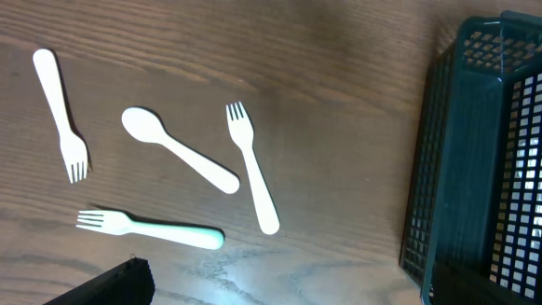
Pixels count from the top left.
Q1. Along the approach vector, what's the offset from the TCP to the spoon near column 142, row 124? In centimeters, please. Round it.
A1. 27 centimeters

Q2. What's the sideways correction so the jaws line up with the spoon near column 142, row 124? In centimeters, please. Round it.
A2. 17 centimeters to the left

Q3. my fingertips and the fork near column 73, row 145, less than 66 centimeters apart? Answer yes or no.
A3. Yes

